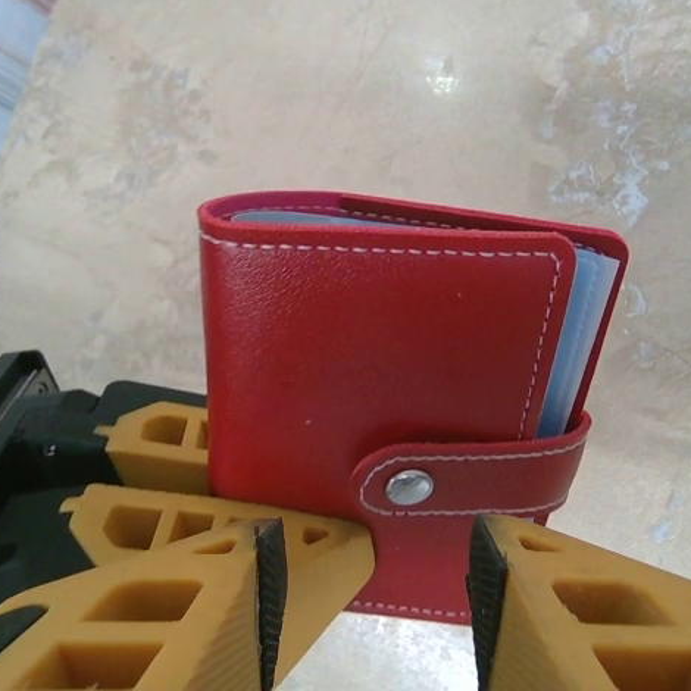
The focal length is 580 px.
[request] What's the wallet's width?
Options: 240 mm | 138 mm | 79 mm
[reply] 79 mm
